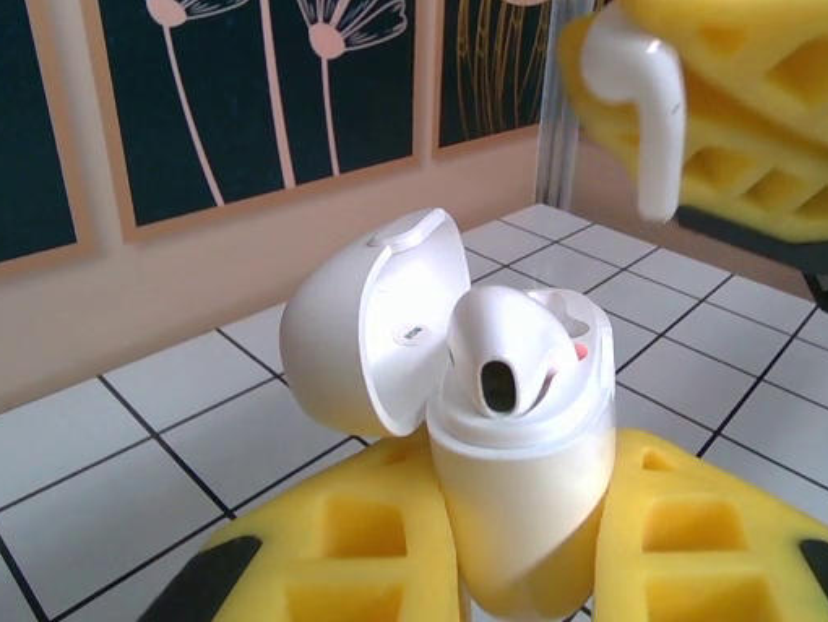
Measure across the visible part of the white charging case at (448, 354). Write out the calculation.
Real size ≈ 4.1 cm
Edges: (351, 245), (592, 516)
Size in the image = √((592 − 351)² + (516 − 245)²) = 363 px
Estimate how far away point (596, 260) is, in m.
0.779
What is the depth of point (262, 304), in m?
0.630
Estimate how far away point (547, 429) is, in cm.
6.7
